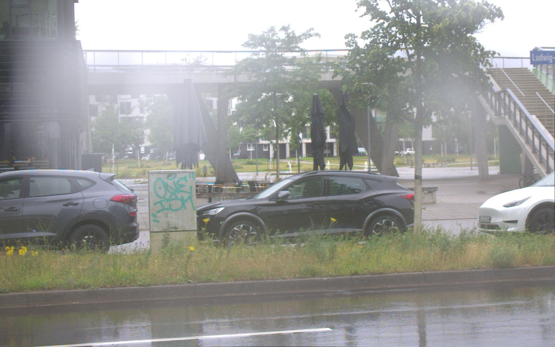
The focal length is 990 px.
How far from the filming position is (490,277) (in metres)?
13.0

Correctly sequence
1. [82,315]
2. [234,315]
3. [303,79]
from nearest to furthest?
[82,315] < [234,315] < [303,79]

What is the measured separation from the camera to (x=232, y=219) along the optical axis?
17758mm

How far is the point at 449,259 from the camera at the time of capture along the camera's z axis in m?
13.4

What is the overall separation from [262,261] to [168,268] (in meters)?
1.46

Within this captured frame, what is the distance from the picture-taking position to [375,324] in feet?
43.2

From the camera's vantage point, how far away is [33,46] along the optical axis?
28.1 metres

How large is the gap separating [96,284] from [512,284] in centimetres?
539

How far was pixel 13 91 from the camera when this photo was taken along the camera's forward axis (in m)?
28.1

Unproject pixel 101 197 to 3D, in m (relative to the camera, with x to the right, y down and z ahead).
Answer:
(-3.05, 0.49, 17.36)

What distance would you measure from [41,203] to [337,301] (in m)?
6.75

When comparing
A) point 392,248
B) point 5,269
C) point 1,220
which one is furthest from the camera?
point 1,220

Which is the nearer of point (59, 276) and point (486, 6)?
point (59, 276)

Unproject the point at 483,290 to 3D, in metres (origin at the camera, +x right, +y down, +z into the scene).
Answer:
(2.74, 1.58, 13.04)

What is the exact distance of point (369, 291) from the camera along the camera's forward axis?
12.6m

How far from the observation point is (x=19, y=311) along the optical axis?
1155cm

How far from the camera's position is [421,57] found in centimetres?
1662

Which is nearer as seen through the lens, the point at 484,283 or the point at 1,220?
the point at 484,283

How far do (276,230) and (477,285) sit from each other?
4.77 m

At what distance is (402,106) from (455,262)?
340cm

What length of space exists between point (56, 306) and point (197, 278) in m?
1.77

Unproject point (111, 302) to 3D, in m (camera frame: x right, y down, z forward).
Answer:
(-1.97, 1.57, 11.82)
